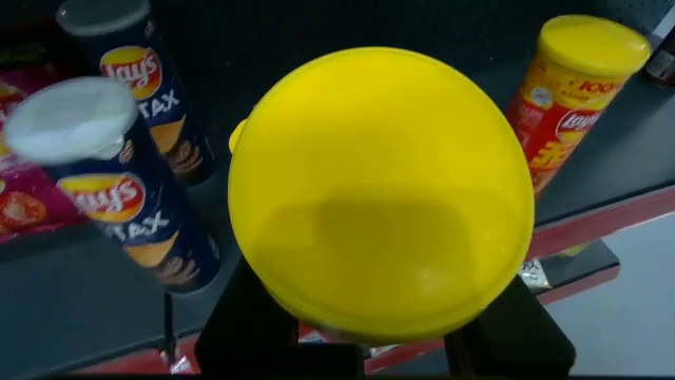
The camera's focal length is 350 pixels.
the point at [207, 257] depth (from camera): 33.4cm
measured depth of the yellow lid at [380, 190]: 7.1cm
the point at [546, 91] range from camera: 27.4cm
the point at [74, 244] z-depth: 38.9cm
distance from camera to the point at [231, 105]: 49.3cm
